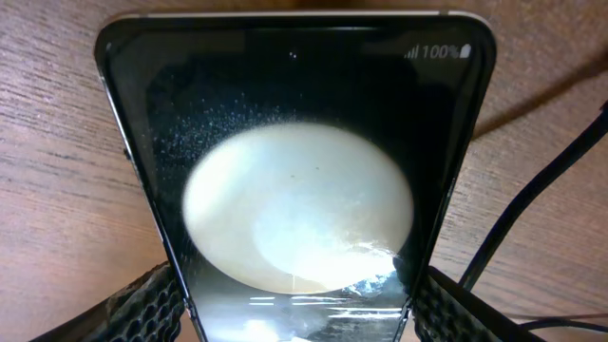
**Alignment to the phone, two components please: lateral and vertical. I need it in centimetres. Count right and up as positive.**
(-0.1, +5.5)

